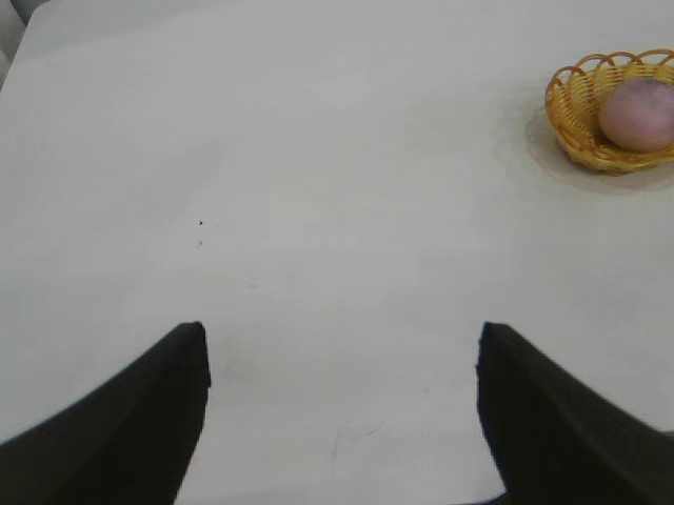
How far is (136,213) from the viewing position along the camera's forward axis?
452 millimetres

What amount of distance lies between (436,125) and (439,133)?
0.010 meters

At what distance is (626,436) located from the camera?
0.078 metres

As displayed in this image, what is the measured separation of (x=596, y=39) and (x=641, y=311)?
317 mm

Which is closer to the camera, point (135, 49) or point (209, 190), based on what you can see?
point (209, 190)

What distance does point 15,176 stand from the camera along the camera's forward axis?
48.1cm

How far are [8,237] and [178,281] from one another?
0.153 meters

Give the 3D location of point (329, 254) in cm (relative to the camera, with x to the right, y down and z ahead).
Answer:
(-1.1, 1.2, 41.9)

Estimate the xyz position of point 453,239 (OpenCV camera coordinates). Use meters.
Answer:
(0.085, 0.000, 0.422)

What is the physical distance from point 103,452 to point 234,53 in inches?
21.80

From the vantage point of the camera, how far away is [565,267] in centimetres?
40.5

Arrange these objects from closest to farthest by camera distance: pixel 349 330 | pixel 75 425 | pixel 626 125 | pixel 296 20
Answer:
1. pixel 75 425
2. pixel 349 330
3. pixel 626 125
4. pixel 296 20

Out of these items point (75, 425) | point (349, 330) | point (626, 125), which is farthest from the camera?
point (626, 125)

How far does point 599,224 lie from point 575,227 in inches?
0.77

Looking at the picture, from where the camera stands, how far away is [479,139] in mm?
485

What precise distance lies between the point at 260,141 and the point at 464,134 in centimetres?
18.4

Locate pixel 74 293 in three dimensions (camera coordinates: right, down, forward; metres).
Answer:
(-0.201, 0.041, 0.409)

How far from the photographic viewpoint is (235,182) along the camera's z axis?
0.466 m

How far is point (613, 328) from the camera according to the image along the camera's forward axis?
1.230ft

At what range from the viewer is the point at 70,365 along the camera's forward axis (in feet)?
1.235

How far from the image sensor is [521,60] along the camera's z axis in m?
0.548

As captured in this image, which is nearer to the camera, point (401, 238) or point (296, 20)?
point (401, 238)

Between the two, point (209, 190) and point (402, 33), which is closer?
point (209, 190)
